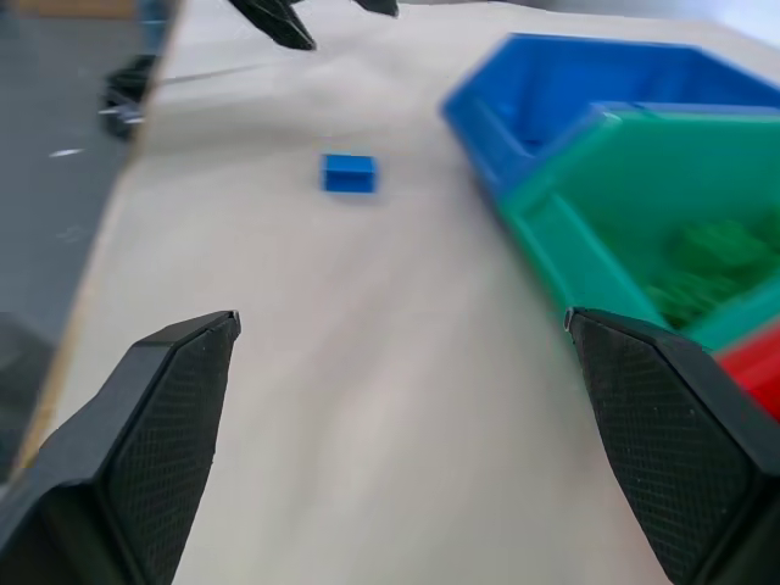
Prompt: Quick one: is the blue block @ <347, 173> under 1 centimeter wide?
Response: No

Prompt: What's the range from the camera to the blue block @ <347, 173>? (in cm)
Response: Approx. 27.5 centimeters

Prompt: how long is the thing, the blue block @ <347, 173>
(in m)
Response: Approx. 0.031 meters

